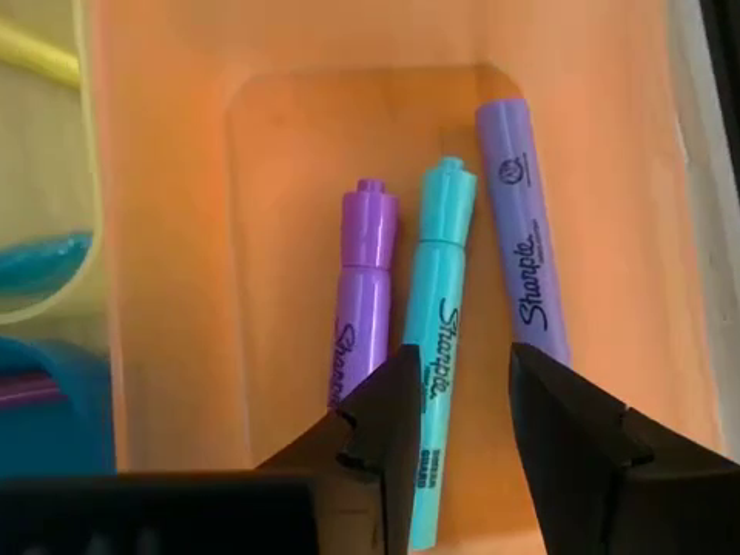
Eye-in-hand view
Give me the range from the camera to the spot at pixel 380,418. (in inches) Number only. 2.8
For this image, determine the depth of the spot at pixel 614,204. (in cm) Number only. 17.5
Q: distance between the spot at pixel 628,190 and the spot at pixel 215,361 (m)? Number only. 0.157
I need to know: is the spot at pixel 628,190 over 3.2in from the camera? yes
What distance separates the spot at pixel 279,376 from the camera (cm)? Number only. 16.8
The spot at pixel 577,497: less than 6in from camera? yes
